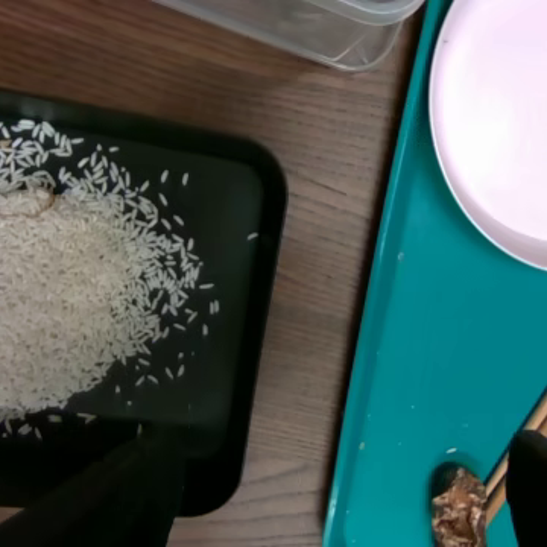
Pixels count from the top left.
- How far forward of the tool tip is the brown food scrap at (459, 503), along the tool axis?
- 13.3 cm
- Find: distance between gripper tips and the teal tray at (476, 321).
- 21.1 cm
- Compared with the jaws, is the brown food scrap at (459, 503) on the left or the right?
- right
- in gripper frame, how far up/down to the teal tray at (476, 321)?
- down 8.1 cm
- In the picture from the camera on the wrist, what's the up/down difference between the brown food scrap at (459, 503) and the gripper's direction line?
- down 18.0 cm
